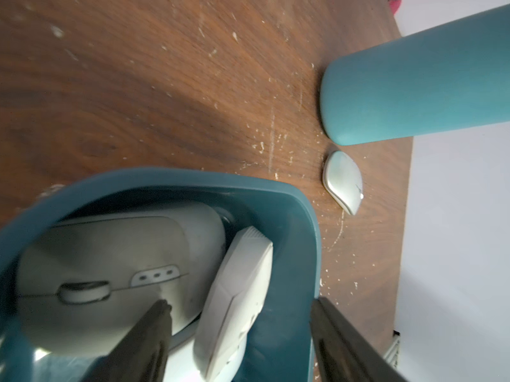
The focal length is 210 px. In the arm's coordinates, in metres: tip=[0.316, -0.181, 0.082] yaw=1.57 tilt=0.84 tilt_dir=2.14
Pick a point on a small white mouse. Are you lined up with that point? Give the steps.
Small white mouse: at (342, 178)
Spot straight below the gripper: (237, 309)
Offset right in the picture ~ 0.218 m
Offset up in the picture ~ 0.052 m
Picture right, in the arm's axes = (cos(yaw), sin(yaw)) = (cos(1.57), sin(1.57)) = (0.001, 1.000)
Picture up, in the arm's axes = (-sin(yaw), cos(yaw)) = (-1.000, 0.001)
Move = offset right * picture right + offset up * picture up = 0.218 * (0.001, 1.000) + 0.052 * (-1.000, 0.001) = (-0.052, 0.218) m
Goal = tip + move = (0.316, -0.181) + (-0.052, 0.218) = (0.264, 0.037) m
Distance to move = sqrt((-0.052)**2 + 0.218**2) = 0.224 m
Lined up (within 0.02 m)? 0.224 >= 0.02, so no
